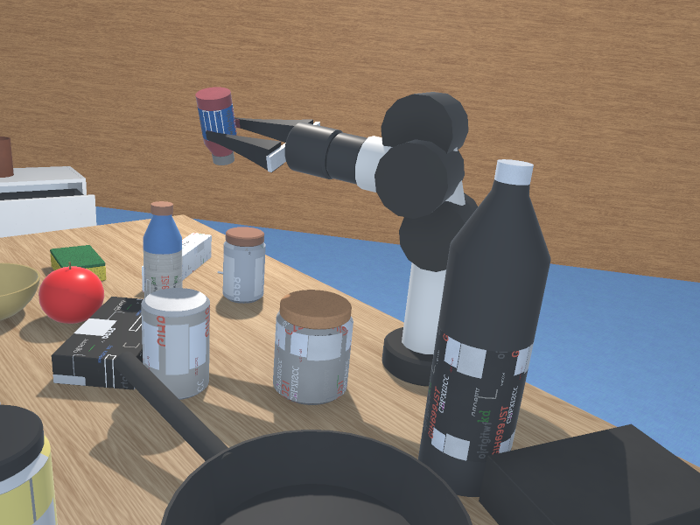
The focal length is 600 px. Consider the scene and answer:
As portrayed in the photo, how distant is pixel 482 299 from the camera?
50.7 centimetres

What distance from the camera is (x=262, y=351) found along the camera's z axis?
0.804 meters

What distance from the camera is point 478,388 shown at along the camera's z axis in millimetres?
532

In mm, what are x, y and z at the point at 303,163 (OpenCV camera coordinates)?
(-57, -121, 734)

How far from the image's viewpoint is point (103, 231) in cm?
122.2

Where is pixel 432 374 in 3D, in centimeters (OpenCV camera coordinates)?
(7.9, 10.6, 57.1)

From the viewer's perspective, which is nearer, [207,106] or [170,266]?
[207,106]

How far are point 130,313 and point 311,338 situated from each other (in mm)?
282

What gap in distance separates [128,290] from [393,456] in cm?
57.4

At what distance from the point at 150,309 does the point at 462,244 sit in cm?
34.4

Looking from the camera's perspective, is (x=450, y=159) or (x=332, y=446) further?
(x=450, y=159)

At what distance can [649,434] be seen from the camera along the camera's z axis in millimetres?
2102

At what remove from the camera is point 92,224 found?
1704 mm

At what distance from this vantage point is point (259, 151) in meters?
0.739

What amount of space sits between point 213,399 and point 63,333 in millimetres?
261

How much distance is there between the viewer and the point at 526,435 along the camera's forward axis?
0.673 m

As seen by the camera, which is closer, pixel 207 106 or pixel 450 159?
pixel 450 159
